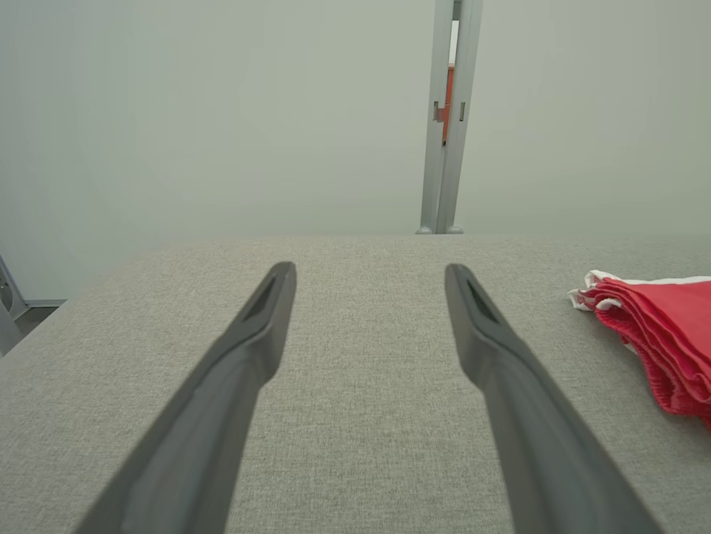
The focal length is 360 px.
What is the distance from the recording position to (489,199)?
30.55 inches

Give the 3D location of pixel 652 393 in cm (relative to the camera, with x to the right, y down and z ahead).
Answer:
(20.5, 8.7, 24.3)

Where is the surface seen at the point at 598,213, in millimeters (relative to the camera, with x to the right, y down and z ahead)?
(547, -120, 794)

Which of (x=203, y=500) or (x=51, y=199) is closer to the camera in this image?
(x=203, y=500)

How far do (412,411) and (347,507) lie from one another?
0.229 ft

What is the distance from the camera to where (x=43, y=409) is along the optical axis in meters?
0.25

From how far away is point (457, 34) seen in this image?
626 mm

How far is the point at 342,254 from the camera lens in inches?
16.91

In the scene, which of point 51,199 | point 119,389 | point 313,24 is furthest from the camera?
point 51,199

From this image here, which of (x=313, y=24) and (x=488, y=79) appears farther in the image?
(x=488, y=79)

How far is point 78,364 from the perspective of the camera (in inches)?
11.44

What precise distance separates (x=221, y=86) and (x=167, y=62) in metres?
0.10

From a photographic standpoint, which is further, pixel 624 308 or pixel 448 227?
pixel 448 227

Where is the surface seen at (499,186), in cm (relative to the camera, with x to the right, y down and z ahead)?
(30.9, -17.3, 76.2)

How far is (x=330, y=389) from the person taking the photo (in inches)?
10.08

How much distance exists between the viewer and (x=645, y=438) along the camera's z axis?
0.22 metres

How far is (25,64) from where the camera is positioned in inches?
24.72

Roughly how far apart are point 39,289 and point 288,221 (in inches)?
25.68

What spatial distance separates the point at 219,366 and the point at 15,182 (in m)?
0.98

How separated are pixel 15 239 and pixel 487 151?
106.7 cm

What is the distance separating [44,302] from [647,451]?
46.09 inches

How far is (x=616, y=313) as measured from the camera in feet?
0.91

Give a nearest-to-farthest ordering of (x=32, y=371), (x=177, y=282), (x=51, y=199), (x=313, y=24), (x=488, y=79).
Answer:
(x=32, y=371)
(x=177, y=282)
(x=313, y=24)
(x=488, y=79)
(x=51, y=199)
